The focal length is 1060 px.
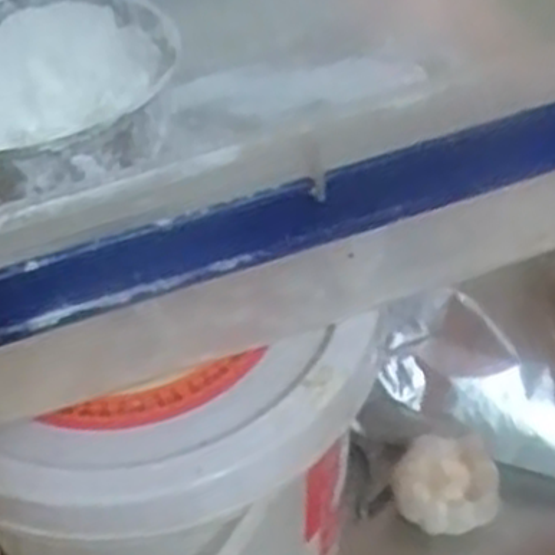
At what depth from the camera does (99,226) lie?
1.199ft

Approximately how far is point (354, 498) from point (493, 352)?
0.12 m

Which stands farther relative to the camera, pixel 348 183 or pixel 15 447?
pixel 15 447

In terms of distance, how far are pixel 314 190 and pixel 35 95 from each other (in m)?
0.21

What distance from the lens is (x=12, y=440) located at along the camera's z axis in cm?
44.2

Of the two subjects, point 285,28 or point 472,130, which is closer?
point 472,130

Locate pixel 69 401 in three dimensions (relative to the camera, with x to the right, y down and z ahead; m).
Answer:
(-0.087, 0.052, 0.443)

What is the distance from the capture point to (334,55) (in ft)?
2.02

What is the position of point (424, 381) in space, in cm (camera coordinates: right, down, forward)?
(8.8, 6.2, 64.7)

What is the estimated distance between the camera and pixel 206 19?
57.7cm

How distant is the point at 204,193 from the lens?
0.38 m

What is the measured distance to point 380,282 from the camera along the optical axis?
0.46 m

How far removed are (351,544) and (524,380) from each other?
14.0cm

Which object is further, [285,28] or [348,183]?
[285,28]

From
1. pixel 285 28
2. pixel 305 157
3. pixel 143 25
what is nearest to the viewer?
pixel 305 157

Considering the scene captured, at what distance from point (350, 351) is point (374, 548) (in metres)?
0.22

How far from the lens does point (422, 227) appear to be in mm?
421

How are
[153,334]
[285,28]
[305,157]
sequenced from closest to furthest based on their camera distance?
[305,157], [153,334], [285,28]

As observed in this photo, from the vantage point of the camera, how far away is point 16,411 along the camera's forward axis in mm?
437

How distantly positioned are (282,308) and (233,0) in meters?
0.21

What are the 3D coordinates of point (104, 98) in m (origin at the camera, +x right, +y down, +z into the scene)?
(-0.087, -0.090, 0.526)

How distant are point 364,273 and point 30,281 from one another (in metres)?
0.15

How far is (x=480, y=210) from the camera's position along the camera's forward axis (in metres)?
0.42
